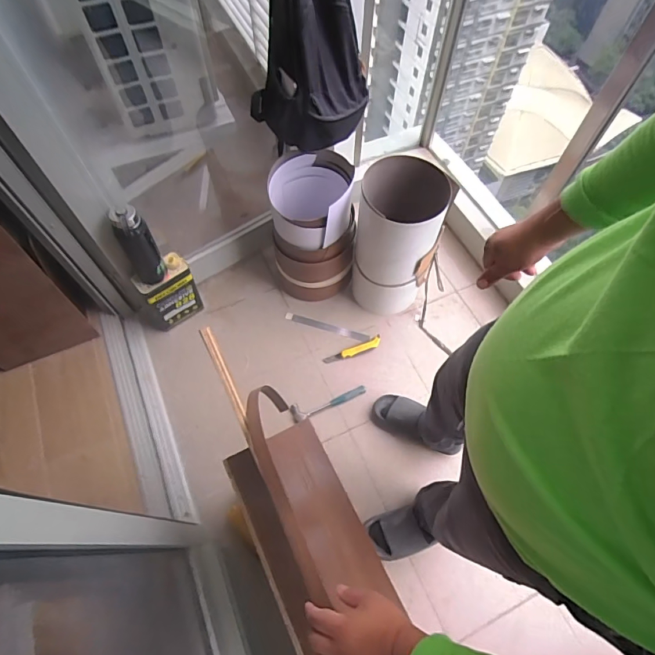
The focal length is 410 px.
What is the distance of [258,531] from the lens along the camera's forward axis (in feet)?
2.72

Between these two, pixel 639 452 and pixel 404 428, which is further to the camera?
pixel 404 428

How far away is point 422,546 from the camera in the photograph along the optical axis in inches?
43.71

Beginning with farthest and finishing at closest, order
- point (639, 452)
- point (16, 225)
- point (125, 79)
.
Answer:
point (125, 79), point (16, 225), point (639, 452)

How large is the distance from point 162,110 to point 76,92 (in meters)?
0.69

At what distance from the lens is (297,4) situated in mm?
902

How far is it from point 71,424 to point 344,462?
31.94 inches

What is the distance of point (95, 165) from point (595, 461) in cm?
152.6

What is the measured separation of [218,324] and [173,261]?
27.1cm

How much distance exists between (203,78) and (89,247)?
0.66 meters

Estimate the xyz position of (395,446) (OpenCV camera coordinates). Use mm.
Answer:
(213, 371, 1281)

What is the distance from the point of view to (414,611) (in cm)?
107.2

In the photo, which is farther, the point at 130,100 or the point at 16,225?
the point at 130,100

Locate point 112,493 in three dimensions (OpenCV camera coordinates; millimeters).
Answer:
(-588, 456, 1123)

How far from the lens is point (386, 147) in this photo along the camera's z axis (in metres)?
1.68

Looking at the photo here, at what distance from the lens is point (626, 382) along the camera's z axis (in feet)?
0.71

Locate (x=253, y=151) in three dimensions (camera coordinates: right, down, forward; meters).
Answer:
(-0.278, -0.658, 1.535)

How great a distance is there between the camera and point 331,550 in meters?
0.81

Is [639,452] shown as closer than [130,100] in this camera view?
Yes

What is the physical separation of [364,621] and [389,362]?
37.21 inches

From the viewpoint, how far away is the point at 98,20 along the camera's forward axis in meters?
1.06

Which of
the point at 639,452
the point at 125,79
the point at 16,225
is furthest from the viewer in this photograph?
the point at 125,79

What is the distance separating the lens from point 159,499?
3.677 ft
